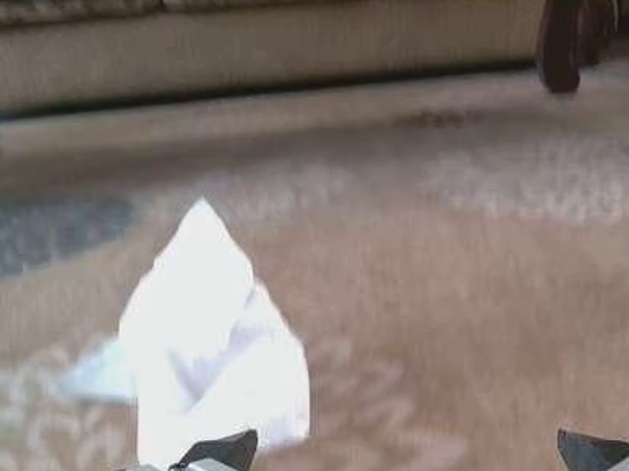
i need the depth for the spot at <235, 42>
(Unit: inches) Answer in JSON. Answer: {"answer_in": 74.3}
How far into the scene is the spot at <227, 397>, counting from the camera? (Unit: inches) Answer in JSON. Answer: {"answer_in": 15.1}
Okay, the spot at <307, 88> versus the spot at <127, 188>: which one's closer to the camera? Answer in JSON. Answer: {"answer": "spot at <127, 188>"}
